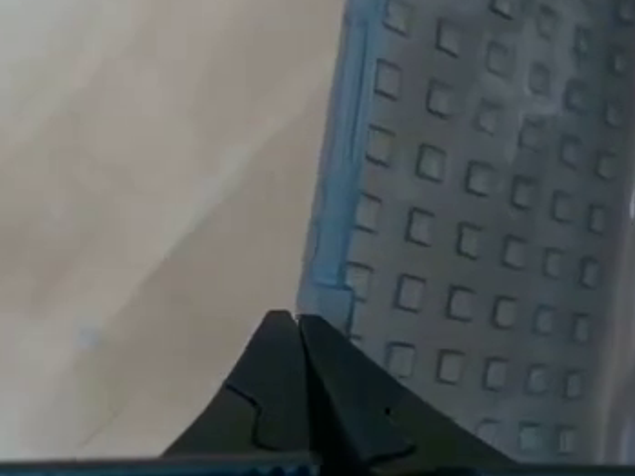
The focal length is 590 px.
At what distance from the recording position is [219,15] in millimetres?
149

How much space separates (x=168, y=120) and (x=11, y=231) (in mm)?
45

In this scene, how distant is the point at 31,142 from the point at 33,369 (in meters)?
0.05

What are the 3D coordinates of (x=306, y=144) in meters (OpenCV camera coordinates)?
(-0.003, -0.025, 0.157)

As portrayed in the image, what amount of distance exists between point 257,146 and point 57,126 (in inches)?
1.93

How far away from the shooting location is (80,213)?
134 millimetres

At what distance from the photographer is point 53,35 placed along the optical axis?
13.4cm

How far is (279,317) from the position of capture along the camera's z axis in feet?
0.34

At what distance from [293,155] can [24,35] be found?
71mm

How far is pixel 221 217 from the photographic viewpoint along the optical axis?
0.482ft

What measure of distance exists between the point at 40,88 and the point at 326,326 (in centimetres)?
8.9

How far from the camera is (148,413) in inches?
5.45

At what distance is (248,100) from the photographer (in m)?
0.15

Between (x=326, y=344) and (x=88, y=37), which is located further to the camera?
(x=88, y=37)

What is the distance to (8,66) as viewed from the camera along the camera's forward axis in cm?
12.9

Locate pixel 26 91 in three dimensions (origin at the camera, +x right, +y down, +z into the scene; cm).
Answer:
(-6.8, -3.4, 13.1)

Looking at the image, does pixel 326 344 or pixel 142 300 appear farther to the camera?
pixel 142 300

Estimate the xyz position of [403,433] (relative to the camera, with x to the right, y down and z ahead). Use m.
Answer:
(0.009, 0.021, 0.065)

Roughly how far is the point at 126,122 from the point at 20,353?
0.196ft

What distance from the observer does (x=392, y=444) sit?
63 millimetres
